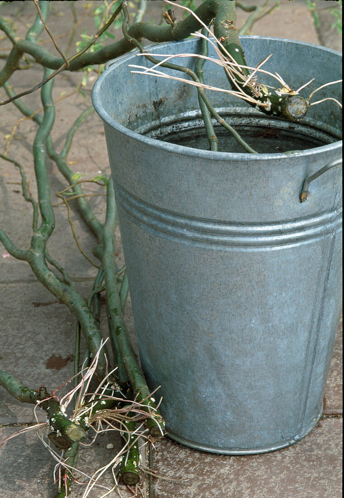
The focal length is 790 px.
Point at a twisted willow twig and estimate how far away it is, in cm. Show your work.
Location: (193, 77)
Edges: (123, 21), (256, 153)
Size in the image = sqrt((256 - 123)**2 + (153 - 21)**2) = 187 px
Actual size ~ 21.0 cm
Distance = focal length * actual size / size in the image = 790 * 21.0 / 187 = 88.7 cm
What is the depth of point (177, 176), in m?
0.84
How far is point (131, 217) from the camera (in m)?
0.93
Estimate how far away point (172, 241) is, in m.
0.89
